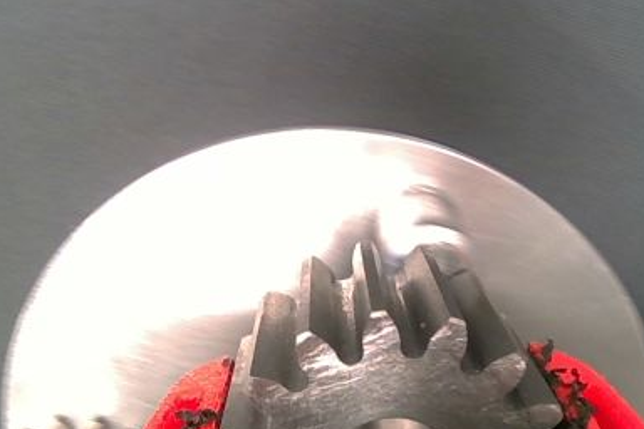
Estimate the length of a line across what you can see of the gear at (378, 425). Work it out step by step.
True size ≈ 3.9 cm
Endpoints: (223, 425), (554, 425)
Size in pixels = 554 - 223 = 331 px
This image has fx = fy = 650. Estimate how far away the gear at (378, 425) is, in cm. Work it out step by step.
Distance from the camera = focal length × true size / size in pixels = 650 × 3.9 / 331 = 7.7 cm
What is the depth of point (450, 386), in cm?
7.3
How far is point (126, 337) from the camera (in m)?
0.13
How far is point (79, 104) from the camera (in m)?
0.12
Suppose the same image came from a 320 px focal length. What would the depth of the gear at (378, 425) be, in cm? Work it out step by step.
Distance from the camera = focal length × true size / size in pixels = 320 × 3.9 / 331 = 3.8 cm
